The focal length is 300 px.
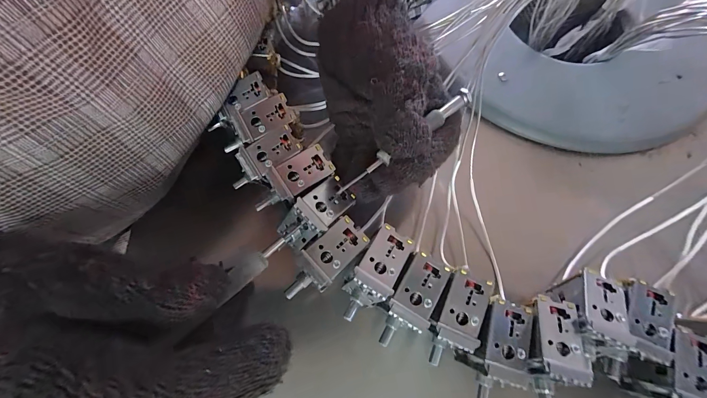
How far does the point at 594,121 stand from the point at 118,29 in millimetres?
345

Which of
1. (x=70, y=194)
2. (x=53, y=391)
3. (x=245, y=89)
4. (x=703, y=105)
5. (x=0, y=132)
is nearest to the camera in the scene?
(x=53, y=391)

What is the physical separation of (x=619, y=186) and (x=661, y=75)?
0.120 meters

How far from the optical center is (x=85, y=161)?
150 mm

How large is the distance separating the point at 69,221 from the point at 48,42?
3.88 inches

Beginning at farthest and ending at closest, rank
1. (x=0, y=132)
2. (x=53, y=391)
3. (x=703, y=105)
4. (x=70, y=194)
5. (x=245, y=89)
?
(x=703, y=105)
(x=245, y=89)
(x=70, y=194)
(x=0, y=132)
(x=53, y=391)

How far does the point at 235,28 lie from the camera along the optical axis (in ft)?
0.604

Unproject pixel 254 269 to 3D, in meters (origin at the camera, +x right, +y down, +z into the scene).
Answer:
(-0.049, 0.035, 0.149)

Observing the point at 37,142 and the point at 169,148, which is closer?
the point at 37,142

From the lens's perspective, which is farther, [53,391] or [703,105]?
[703,105]

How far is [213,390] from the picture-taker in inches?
4.08

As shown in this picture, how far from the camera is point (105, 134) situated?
150mm

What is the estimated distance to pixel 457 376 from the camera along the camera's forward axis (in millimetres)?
489

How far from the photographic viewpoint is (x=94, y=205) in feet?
0.558

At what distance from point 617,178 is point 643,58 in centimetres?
12.3

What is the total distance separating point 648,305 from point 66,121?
0.303m

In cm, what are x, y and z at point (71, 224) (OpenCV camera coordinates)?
(-16.2, 1.5, 17.3)

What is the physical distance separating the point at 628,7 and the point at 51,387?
50.6 centimetres

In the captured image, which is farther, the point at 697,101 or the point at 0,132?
the point at 697,101

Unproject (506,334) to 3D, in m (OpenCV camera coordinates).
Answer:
(0.079, 0.070, 0.154)

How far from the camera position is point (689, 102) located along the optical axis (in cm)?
27.6

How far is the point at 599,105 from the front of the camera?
273mm

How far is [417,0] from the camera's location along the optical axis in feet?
0.726
